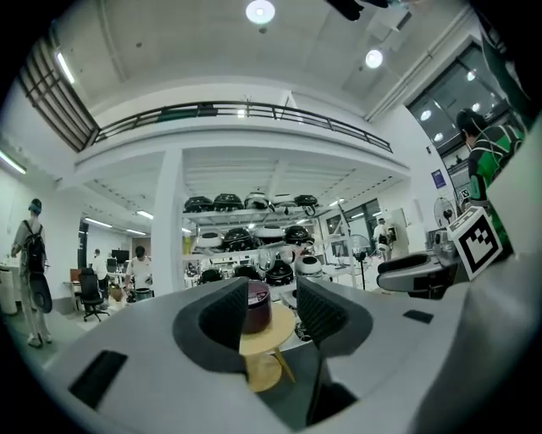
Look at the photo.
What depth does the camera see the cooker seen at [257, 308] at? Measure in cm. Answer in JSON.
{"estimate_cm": 51.3}
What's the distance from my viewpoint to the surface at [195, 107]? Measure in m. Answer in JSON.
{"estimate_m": 1.673}
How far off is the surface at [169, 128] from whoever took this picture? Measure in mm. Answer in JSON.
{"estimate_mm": 1147}
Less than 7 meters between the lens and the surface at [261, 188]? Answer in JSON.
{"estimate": true}
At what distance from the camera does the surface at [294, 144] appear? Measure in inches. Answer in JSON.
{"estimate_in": 63.1}
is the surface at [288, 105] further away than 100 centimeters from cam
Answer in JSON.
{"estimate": true}
